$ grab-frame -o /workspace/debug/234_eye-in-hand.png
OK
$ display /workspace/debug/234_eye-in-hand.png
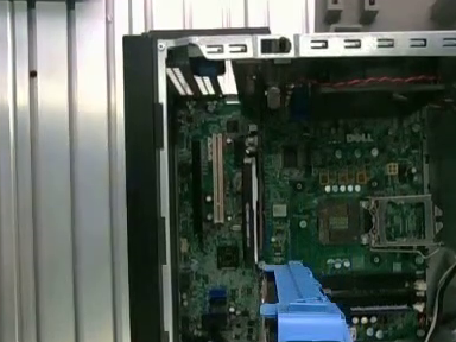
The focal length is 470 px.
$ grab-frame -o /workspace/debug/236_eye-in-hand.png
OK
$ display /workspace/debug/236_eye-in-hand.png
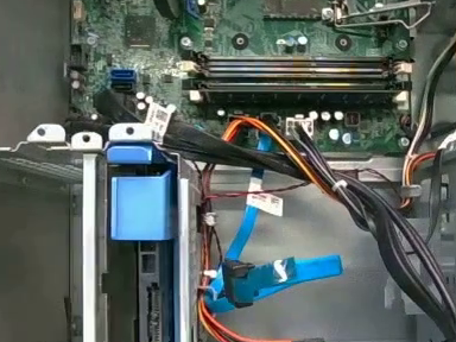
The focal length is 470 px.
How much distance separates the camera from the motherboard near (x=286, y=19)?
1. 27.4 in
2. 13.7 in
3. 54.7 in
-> 2. 13.7 in
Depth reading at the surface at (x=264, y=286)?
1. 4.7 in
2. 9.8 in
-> 2. 9.8 in
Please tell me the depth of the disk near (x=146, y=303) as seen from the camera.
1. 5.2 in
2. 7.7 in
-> 2. 7.7 in
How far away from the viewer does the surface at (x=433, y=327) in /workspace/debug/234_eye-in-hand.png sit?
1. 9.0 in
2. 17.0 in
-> 2. 17.0 in
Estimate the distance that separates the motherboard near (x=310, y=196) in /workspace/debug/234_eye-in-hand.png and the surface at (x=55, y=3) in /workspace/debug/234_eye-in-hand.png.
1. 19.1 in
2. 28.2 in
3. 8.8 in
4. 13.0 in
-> 4. 13.0 in
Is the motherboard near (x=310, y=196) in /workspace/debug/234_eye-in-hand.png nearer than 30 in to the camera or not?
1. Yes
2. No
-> 1. Yes
